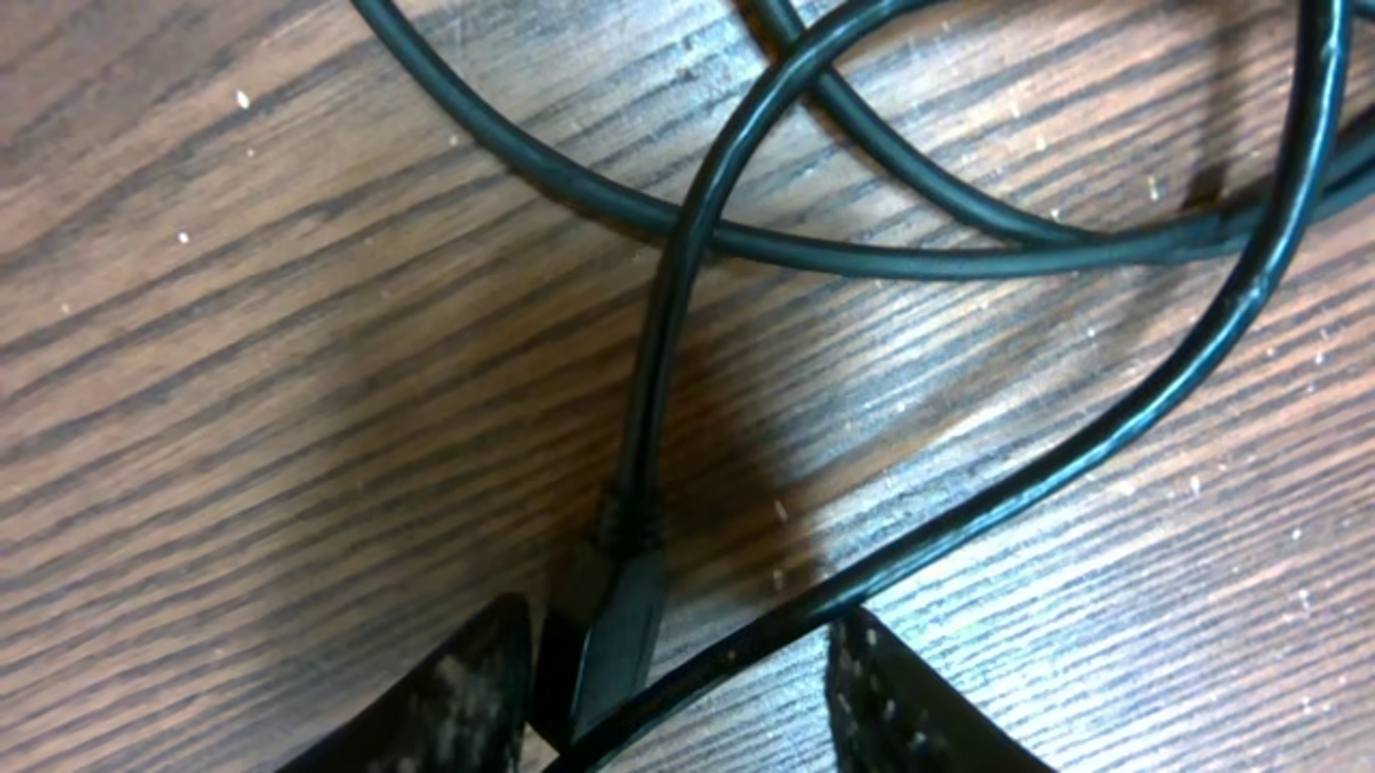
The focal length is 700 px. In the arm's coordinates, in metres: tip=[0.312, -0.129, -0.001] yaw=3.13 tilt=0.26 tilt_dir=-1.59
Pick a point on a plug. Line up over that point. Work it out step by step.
Plug: at (613, 623)
Spot straight below the gripper: (683, 627)
Gap right in the picture ≈ -0.009 m
Gap up in the picture ≈ 0.004 m
Picture right, in the arm's axes = (cos(yaw), sin(yaw)) = (cos(3.13), sin(3.13)) = (-1.000, 0.012)
Picture up, in the arm's axes = (-sin(yaw), cos(yaw)) = (-0.012, -1.000)
Move = gap right · picture right + gap up · picture up = -0.009 · (-1.000, 0.012) + 0.004 · (-0.012, -1.000) = (0.009, -0.004) m
New position = tip + move = (0.312, -0.129) + (0.009, -0.004) = (0.321, -0.133) m
Distance to move = √(0.009² + (-0.004)²) = 0.010 m
Lined up before moving (within 0.02 m)? 0.010 < 0.02, so yes
